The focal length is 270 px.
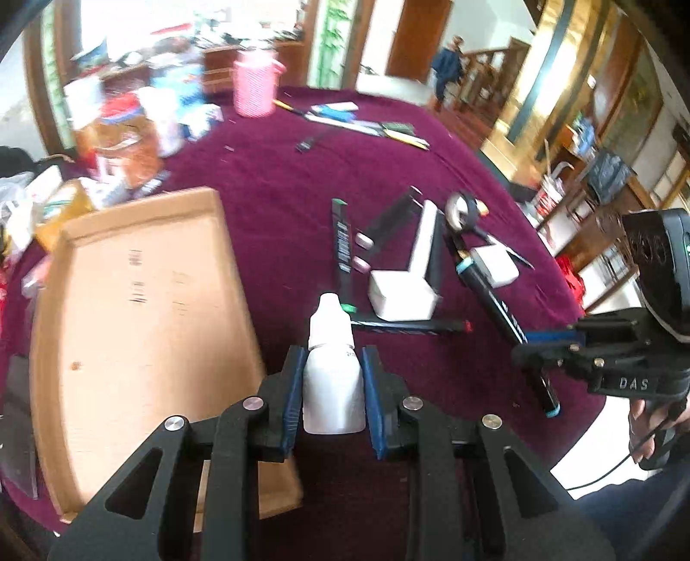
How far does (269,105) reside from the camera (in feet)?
1.441

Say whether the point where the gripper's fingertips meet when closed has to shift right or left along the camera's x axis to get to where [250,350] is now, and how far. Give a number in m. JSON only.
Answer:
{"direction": "left", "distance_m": 0.057}

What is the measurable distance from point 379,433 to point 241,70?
1.810 feet

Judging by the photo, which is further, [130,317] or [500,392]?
[500,392]

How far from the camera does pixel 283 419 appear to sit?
0.244 feet

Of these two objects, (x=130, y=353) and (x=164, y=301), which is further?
(x=164, y=301)

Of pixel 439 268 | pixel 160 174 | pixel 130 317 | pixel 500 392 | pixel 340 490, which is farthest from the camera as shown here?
pixel 160 174

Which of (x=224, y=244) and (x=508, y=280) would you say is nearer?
(x=224, y=244)

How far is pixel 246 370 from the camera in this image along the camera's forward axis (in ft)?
0.651

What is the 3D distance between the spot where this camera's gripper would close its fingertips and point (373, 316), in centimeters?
10.8

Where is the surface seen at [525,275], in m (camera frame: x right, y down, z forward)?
(0.286, -0.010, 0.316)

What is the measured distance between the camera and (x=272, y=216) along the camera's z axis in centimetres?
29.8

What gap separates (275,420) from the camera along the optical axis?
2.90 inches

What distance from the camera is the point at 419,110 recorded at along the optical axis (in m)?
0.617

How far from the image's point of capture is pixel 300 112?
1.539ft

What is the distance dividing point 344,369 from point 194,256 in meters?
0.213

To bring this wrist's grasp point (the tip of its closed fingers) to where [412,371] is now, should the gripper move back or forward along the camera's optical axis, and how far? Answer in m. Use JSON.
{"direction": "forward", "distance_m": 0.092}

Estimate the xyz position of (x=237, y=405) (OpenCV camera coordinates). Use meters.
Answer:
(-0.030, 0.040, 0.076)

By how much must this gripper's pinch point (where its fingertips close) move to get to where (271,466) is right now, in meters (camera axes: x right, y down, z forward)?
(-0.043, 0.098, 0.026)

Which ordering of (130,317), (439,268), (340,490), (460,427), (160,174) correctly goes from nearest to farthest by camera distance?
(460,427), (340,490), (130,317), (439,268), (160,174)

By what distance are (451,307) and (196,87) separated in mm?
542

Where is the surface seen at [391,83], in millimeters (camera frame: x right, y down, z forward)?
(962, -3189, 3311)

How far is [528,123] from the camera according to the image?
1331 millimetres

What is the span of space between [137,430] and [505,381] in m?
0.348

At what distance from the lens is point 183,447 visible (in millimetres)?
56

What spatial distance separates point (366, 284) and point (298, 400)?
0.188 meters

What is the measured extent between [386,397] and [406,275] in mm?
182
